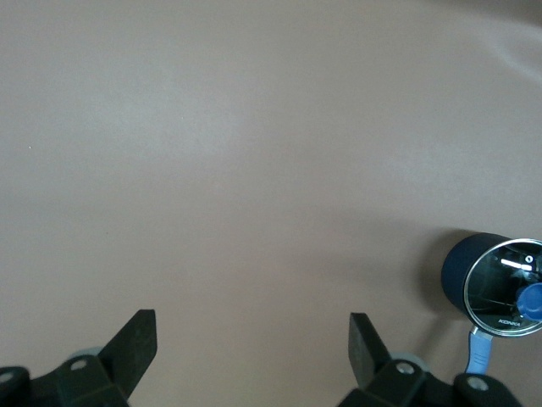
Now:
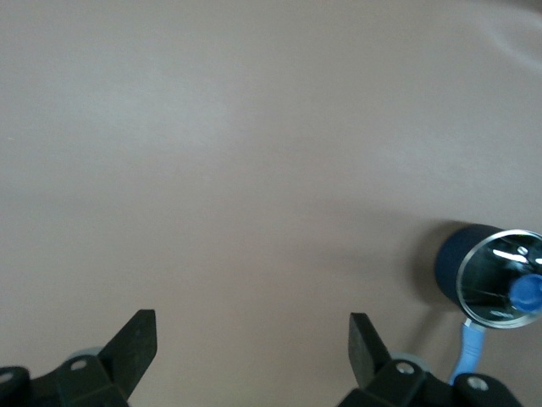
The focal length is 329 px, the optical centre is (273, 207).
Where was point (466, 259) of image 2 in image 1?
[472, 268]
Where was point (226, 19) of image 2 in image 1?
[237, 32]
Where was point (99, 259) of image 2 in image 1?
[110, 264]
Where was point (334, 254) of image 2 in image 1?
[341, 262]
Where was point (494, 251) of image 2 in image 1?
[501, 260]
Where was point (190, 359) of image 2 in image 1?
[197, 365]
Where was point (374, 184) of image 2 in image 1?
[381, 193]
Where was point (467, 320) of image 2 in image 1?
[475, 329]
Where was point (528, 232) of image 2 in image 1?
[535, 241]
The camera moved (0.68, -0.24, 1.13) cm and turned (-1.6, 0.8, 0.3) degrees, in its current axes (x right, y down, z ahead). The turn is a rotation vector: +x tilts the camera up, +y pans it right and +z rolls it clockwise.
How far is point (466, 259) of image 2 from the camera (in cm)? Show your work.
In image 1: (472, 268)
Lens distortion: small
Without the rotation = (472, 268) rotated by (1.6, -0.8, -0.3) degrees = (465, 257)
Disparity in y = 257 - 259 = -2 px, too small to triangulate
Depth ≈ 52.5 cm
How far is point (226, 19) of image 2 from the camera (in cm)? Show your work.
In image 1: (237, 32)
Lens distortion: small
Without the rotation = (237, 32) rotated by (1.6, -0.8, -0.3) degrees = (231, 20)
Disparity in x = 231 - 226 = 5 px, too small to triangulate
Depth ≈ 54.7 cm
